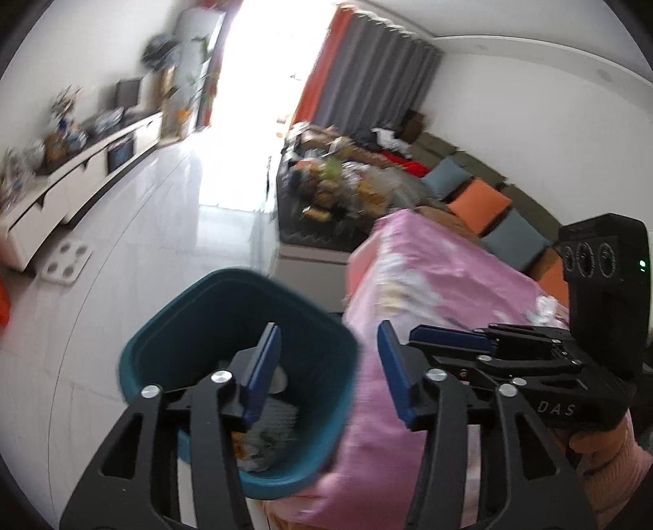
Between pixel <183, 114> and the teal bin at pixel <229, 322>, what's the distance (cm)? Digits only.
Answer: 290.0
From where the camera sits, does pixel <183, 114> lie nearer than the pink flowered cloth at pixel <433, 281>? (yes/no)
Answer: no
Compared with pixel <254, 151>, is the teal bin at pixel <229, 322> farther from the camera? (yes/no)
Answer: no
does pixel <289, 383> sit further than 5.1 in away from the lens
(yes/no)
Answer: yes
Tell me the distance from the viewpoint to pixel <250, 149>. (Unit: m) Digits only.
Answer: 2.543
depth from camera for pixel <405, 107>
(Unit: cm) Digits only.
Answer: 298.2
